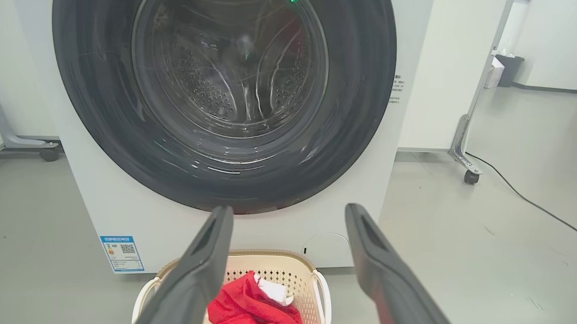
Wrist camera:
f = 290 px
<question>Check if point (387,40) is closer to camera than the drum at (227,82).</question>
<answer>yes</answer>
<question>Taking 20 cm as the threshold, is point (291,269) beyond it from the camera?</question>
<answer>yes</answer>
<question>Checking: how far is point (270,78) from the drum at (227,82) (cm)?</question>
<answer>about 7.7 cm</answer>
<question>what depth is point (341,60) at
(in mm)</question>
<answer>about 456 mm</answer>
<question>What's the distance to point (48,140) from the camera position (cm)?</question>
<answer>about 98.7 cm</answer>
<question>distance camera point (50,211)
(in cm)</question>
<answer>about 74.0 cm</answer>
